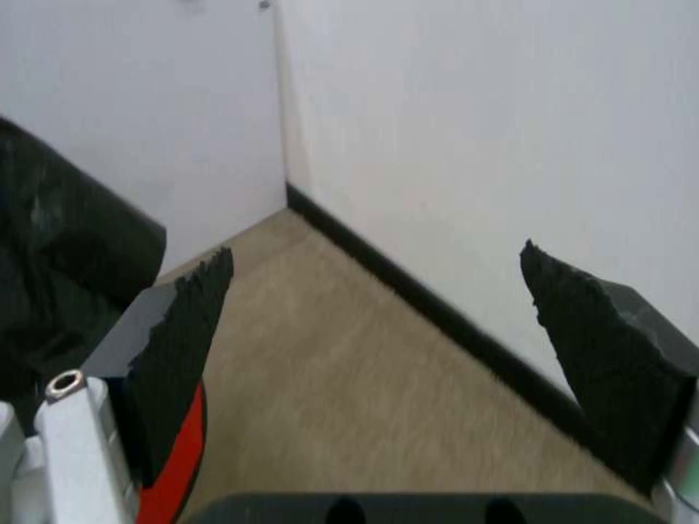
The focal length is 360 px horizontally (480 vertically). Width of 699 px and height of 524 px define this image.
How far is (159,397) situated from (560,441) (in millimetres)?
605

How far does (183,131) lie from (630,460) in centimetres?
74.0

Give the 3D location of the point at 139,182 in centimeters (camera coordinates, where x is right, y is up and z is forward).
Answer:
(-38.4, 11.4, 64.4)

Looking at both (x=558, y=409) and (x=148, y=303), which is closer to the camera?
(x=148, y=303)

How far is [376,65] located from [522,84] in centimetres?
24.9

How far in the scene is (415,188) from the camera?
2.065ft

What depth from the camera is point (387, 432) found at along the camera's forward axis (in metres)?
0.534

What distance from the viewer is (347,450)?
51.4 centimetres

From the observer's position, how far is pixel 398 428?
0.537 m

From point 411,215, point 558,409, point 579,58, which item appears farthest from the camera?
point 411,215

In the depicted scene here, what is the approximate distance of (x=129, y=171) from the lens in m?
0.627

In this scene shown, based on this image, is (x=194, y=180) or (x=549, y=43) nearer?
(x=549, y=43)

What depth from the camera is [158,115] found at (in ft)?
2.081

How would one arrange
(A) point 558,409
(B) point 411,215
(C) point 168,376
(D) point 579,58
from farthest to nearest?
(B) point 411,215
(A) point 558,409
(D) point 579,58
(C) point 168,376

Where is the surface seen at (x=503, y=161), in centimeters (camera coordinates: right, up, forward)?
(21.7, 11.0, 49.7)

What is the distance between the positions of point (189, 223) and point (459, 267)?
545mm

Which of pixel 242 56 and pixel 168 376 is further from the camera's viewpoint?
pixel 242 56

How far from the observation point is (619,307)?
0.278ft

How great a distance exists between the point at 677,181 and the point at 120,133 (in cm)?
77.7

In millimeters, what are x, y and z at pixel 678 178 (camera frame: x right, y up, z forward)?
(344, 68, 367)

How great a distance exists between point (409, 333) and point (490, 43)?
37.8 cm

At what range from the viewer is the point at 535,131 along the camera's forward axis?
453 millimetres

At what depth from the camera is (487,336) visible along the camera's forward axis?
61.2 centimetres
